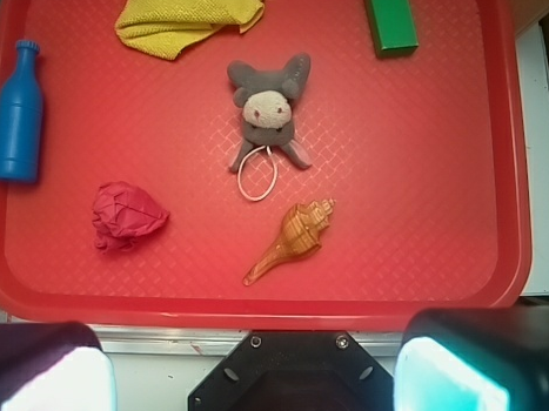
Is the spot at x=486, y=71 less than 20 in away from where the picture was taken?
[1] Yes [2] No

[1]

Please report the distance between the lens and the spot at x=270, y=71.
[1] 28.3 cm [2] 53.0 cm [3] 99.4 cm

[1]

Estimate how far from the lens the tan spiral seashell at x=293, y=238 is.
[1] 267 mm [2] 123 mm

[1]

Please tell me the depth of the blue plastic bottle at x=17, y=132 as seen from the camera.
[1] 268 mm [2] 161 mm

[1]

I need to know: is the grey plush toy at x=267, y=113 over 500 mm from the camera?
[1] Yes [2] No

[2]

